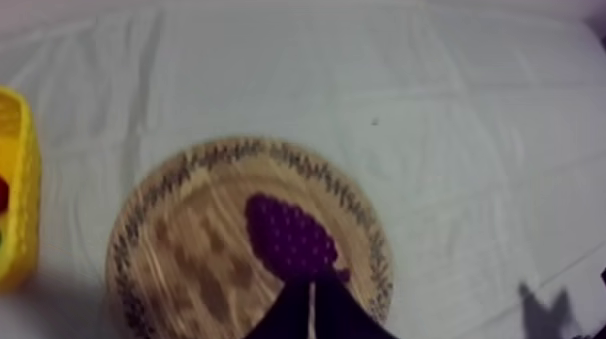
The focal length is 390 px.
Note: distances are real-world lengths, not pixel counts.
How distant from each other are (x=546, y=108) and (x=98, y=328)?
0.809 meters

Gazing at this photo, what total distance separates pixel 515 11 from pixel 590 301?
0.626 metres

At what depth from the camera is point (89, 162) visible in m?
0.444

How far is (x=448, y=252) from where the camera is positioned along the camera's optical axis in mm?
485

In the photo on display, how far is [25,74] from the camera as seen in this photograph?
1.535ft

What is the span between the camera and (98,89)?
48.6 centimetres

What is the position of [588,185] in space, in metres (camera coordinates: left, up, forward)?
(-0.541, -0.028, 0.587)

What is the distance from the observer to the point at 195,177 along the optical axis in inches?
18.22

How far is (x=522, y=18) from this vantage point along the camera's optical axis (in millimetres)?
731

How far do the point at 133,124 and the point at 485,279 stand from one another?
0.524 meters

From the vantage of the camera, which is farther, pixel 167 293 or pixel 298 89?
pixel 298 89

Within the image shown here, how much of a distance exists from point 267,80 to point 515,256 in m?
0.447

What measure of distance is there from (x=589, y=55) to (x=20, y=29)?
1.223 meters

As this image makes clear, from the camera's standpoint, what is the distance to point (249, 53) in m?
0.554

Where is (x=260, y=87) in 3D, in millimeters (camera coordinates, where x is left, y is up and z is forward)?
(60, 115, 535)

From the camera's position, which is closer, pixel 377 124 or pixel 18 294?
pixel 18 294

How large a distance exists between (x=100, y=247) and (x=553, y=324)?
2.129 ft

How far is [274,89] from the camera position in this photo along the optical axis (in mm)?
537

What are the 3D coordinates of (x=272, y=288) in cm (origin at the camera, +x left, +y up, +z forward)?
(3.5, -13.7, 43.1)

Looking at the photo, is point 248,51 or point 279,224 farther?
point 248,51

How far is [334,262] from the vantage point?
0.453 m
